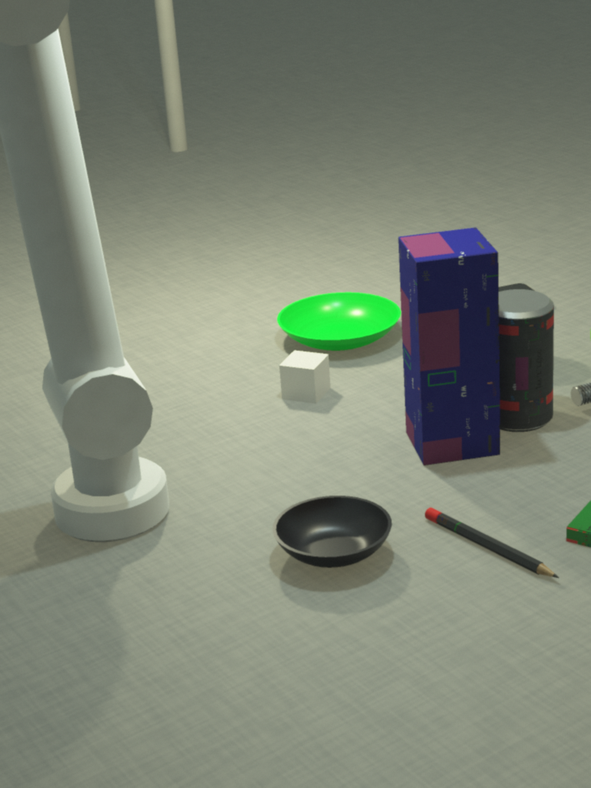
Q: Please tell me the depth of the cube at (305, 376) as seen from the camera.
A: Roughly 1.45 meters
Q: Please tell me the depth of the bowl at (338, 320) as seen from the camera.
A: Roughly 1.64 meters
Q: Please tell me the depth of the box at (450, 345) as seen from the camera.
A: Roughly 1.28 meters
Q: Please tell me the depth of the spot at (462, 125) as seen from the camera.
A: Roughly 2.36 meters
